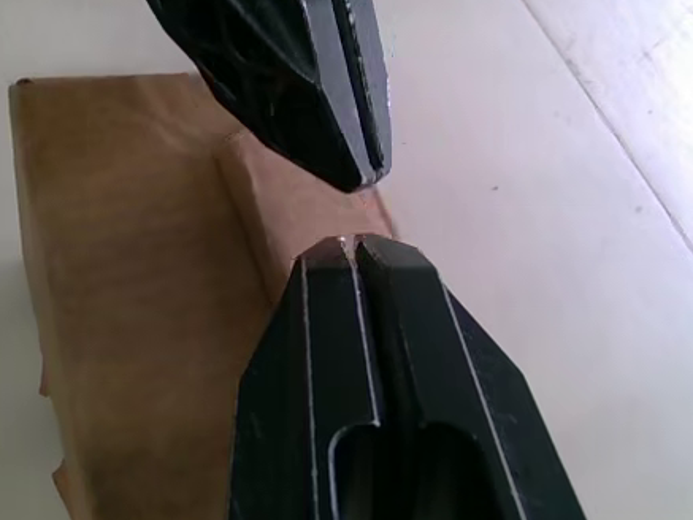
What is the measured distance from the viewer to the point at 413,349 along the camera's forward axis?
7.0cm

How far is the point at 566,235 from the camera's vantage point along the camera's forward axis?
233mm

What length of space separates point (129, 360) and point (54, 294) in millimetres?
18

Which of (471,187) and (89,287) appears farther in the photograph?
(471,187)

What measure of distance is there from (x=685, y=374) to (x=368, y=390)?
0.615 ft

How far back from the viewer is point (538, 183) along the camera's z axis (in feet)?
0.796

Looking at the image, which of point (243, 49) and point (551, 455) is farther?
point (243, 49)

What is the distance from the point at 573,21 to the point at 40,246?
28.2 cm

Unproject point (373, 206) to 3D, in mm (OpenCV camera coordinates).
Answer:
(6, -11, 135)

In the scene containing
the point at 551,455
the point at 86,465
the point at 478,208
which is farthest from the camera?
the point at 478,208

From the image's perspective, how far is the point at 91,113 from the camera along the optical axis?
0.118 meters

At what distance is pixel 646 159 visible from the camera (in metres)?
0.270

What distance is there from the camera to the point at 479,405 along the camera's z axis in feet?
0.213

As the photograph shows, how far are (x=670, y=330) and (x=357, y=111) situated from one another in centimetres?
17.0

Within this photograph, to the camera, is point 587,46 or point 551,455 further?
point 587,46

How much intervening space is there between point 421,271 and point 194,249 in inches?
1.66

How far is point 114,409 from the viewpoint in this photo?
3.74 inches

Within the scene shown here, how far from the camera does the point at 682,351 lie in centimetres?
22.1

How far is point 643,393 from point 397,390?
0.168 meters

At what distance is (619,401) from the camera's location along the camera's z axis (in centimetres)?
20.2

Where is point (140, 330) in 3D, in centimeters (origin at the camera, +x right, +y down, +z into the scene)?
(-3.4, 1.2, 10.1)

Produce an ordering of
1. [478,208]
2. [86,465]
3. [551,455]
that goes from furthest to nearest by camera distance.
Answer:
[478,208] → [86,465] → [551,455]

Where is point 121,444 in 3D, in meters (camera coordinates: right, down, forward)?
(-0.034, 0.028, 0.093)
